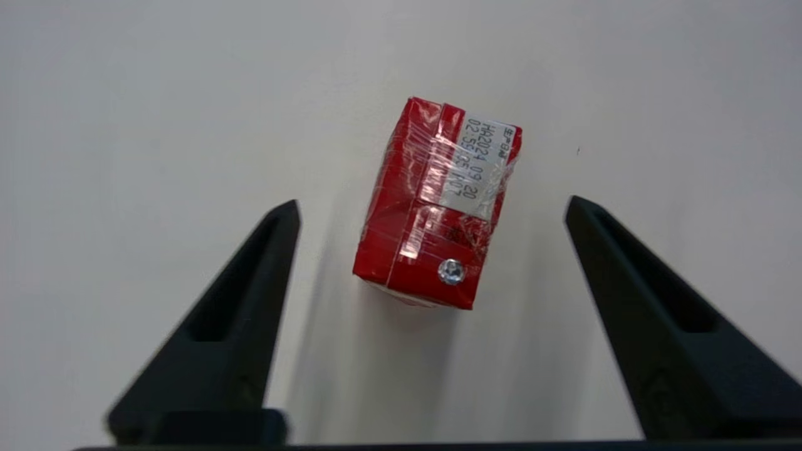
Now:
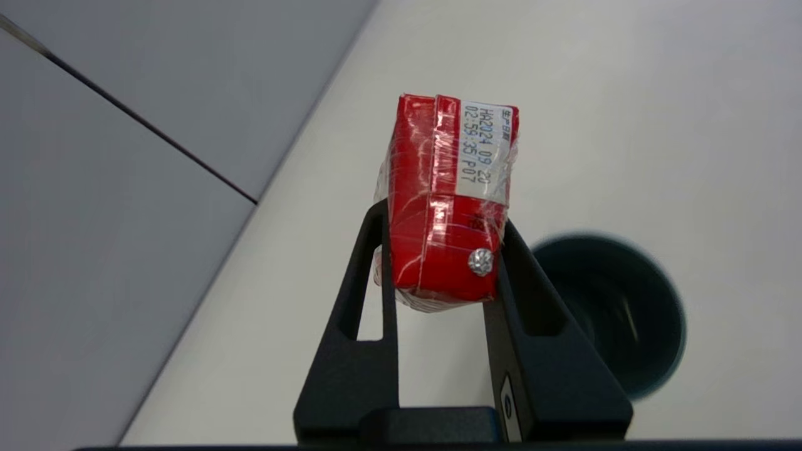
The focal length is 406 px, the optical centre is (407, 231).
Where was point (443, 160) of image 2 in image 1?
moved
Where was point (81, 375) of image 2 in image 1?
out of view
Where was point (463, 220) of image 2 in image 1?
moved
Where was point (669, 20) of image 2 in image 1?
[317, 60]
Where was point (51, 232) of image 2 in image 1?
out of view
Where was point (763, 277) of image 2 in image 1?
out of view
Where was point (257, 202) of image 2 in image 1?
out of view
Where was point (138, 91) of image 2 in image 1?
out of view
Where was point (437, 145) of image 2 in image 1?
moved
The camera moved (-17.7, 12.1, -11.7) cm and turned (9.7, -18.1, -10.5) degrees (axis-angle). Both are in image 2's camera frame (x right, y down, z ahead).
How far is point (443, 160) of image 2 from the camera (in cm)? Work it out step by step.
Same point in image 1: it moved, so can't triangulate
Estimated depth ≈ 9.5 cm
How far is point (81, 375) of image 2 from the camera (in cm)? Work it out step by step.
Same point in image 1: out of view, so can't triangulate
Estimated depth ≈ 25.3 cm
